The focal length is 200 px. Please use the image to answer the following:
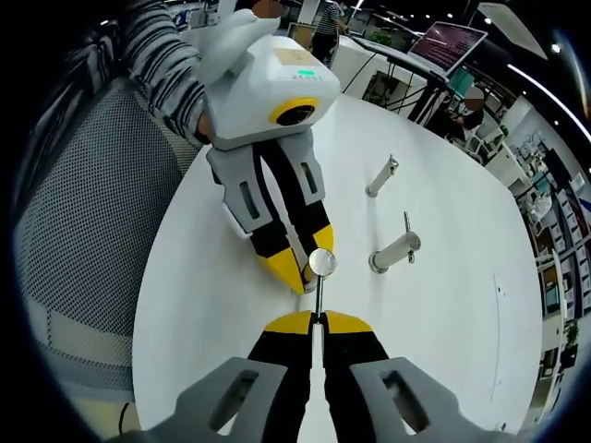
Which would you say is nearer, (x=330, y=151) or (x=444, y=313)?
(x=444, y=313)

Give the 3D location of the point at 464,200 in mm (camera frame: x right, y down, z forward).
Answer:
(354, -57, 334)

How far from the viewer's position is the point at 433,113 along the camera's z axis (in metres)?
1.505

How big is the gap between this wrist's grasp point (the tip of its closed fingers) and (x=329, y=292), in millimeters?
61

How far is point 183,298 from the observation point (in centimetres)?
14.8

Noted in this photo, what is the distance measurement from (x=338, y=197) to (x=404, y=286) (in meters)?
0.137

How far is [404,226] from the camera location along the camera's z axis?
0.810 ft

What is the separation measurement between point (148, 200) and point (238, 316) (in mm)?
186

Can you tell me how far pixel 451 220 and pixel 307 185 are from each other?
0.958 feet

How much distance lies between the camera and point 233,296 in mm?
162

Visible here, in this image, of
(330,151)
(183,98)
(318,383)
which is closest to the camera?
(183,98)

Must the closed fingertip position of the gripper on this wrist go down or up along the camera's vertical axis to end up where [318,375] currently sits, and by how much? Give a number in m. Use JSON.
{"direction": "down", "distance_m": 0.076}

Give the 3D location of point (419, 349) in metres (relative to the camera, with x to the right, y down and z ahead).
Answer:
(0.132, 0.146, 0.169)

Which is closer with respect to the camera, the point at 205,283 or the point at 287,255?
the point at 287,255

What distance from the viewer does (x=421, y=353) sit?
0.544ft

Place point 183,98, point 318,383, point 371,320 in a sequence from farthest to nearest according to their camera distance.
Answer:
point 371,320 → point 318,383 → point 183,98

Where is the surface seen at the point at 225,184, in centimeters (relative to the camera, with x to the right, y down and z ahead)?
(-5.3, -2.7, 11.7)

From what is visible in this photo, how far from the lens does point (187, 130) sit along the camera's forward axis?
0.120 m

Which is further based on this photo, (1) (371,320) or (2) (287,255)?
(1) (371,320)

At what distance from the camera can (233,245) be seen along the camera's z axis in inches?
7.28

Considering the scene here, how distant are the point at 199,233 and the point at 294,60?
178 mm

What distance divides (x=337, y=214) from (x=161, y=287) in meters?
0.212

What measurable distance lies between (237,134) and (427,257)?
0.861ft

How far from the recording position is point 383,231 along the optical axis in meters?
0.234

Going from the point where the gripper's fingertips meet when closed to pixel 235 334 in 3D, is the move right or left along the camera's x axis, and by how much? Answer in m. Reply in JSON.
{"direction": "left", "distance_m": 0.068}

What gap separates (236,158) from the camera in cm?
11.8

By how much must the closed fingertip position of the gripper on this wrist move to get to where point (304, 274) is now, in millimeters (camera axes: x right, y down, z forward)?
(-7, -24, 25)
